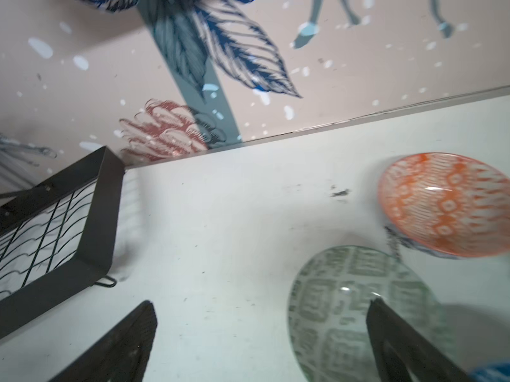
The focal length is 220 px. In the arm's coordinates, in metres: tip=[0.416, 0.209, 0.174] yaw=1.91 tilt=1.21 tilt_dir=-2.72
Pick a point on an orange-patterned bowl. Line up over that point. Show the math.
Orange-patterned bowl: pixel (453, 203)
Where the gripper would land: (292, 349)
Gap right in the picture ≈ 0.197 m
Gap up in the picture ≈ 0.125 m
Picture right, in the arm's axes = (cos(yaw), sin(yaw)) = (cos(1.91), sin(1.91)) = (-0.333, 0.943)
Picture up, in the arm's axes = (-sin(yaw), cos(yaw)) = (-0.943, -0.333)
Move = gap right × picture right + gap up × picture up = 0.197 × (-0.333, 0.943) + 0.125 × (-0.943, -0.333) = (-0.183, 0.144) m
Goal = tip + move = (0.416, 0.209) + (-0.183, 0.144) = (0.233, 0.353) m
Distance to move = √((-0.183)² + 0.144²) = 0.233 m
Lined up before moving (within 0.02 m)? 0.233 ≥ 0.02, so no
